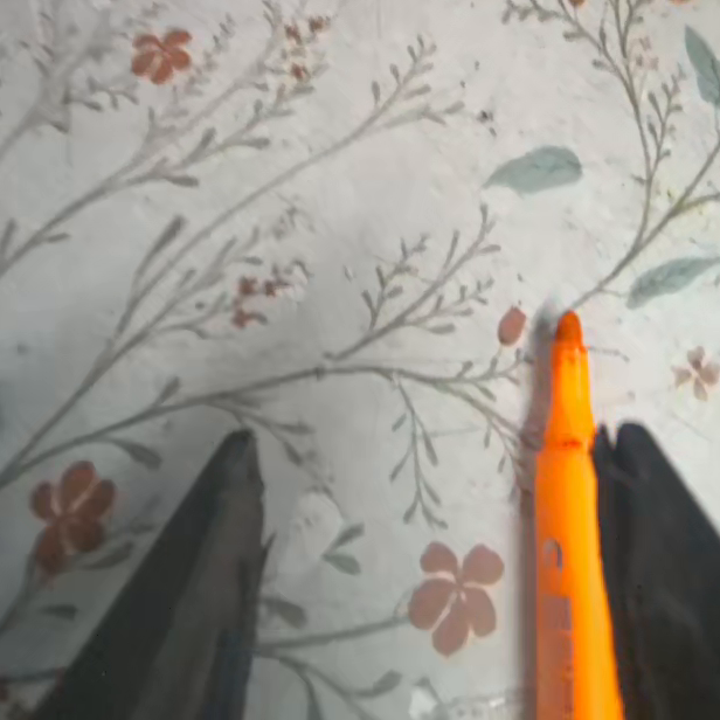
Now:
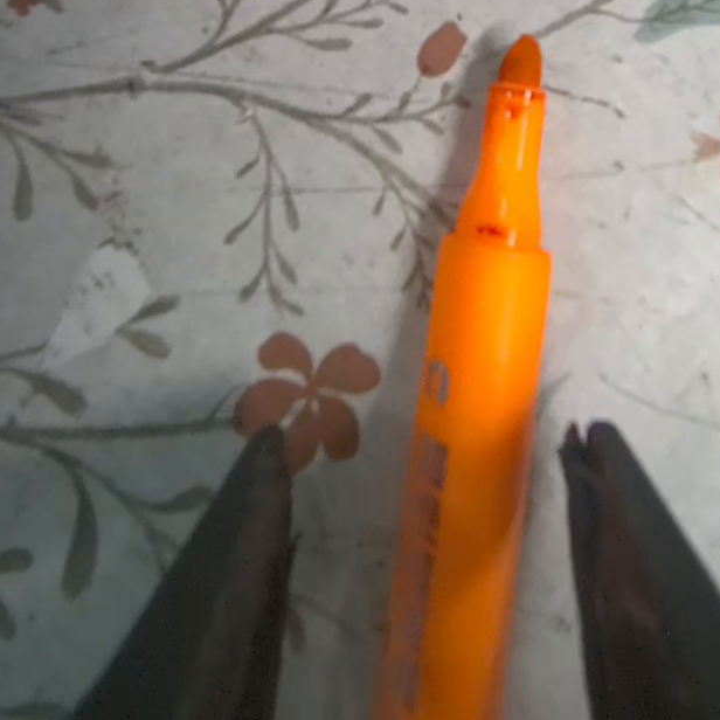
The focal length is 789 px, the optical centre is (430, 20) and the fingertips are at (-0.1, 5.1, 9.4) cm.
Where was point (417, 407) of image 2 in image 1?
[533, 585]
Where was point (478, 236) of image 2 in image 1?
[563, 448]
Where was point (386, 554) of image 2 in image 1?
[522, 706]
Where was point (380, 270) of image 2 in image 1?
[493, 488]
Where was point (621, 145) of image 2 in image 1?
[630, 380]
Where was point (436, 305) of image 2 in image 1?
[538, 504]
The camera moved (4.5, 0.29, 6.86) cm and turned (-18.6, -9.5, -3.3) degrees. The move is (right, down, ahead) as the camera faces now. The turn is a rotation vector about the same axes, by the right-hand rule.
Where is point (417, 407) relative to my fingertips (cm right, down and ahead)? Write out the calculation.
Match in image 1: (533, 585)
Lens distortion: small
Corrected for the turn = (533, 585) rotated by (18.6, 9.5, 3.3) degrees = (622, 279)
Parallax in x = 622 − 417 = 205 px
Pixels from centre = 622 − 430 = 192 px
Depth = (focal length × move right − pixels from centre × move ahead) / parallax = (789 × 4.5 − 192 × 6.86) / 205 = (3550.5 − 1317.12) / 205 = 2233.38 / 205 = 10.9 cm
Right of the camera ≈ -0.2 cm
Down from the camera ≈ 5.0 cm
Offset = (right, down, depth) − fingertips = (-0.2, 5.0, 10.9) − (-0.1, 5.1, 9.4) = (-0.1, -0.1, 1.5) cm
Would the fingertips close on that exact spot? maybe
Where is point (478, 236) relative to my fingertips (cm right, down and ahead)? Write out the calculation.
Match in image 1: (563, 448)
Lens distortion: small
Corrected for the turn = (563, 448) rotated by (18.6, 9.5, 3.3) degrees = (664, 176)
Parallax in x = 664 − 478 = 186 px
Pixels from centre = 664 − 430 = 234 px
Depth = (focal length × move right − pixels from centre × move ahead) / parallax = (789 × 4.5 − 234 × 6.86) / 186 = (3550.5 − 1605.24) / 186 = 1945.26 / 186 = 10.5 cm
Right of the camera ≈ 0.6 cm
Down from the camera ≈ 2.7 cm
Offset = (right, down, depth) − fingertips = (0.6, 2.7, 10.5) − (-0.1, 5.1, 9.4) = (0.7, -2.4, 1.1) cm
Would the fingertips close on that exact spot? no
